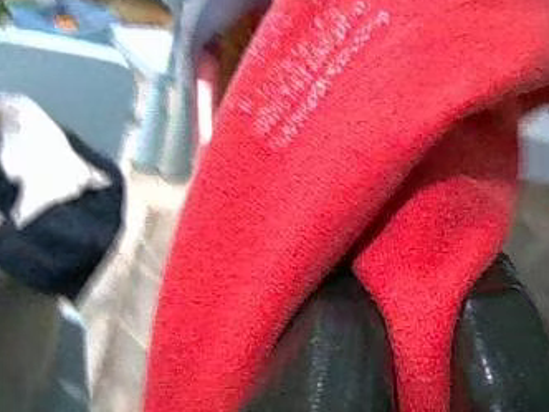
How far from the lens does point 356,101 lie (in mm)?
86

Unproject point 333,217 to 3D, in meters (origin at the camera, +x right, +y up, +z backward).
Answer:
(0.007, -0.001, -0.080)

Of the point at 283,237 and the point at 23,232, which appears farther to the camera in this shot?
the point at 23,232

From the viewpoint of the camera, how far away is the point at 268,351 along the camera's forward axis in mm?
78

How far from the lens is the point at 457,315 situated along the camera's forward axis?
0.072 meters

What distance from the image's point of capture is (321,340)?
0.068 m

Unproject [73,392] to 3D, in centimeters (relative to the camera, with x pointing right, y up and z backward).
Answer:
(-23.5, -22.1, -80.8)

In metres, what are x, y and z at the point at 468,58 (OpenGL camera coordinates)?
(0.025, 0.019, -0.084)

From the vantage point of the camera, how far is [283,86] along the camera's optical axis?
92 millimetres

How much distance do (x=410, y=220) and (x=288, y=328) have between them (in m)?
0.019

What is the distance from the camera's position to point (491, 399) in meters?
0.059

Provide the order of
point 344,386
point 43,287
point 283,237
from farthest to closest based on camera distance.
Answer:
point 43,287 > point 283,237 > point 344,386

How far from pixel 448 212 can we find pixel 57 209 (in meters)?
0.540

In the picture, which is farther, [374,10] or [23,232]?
[23,232]

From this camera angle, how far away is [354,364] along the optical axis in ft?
0.208

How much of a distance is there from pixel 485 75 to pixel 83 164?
57.0 cm

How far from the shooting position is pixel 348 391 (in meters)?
0.061

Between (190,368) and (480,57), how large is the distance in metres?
0.055

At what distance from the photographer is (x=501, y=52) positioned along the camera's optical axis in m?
0.084

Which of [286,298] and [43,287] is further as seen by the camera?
[43,287]

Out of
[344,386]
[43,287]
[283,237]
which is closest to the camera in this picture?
[344,386]

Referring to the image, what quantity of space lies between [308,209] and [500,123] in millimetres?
28
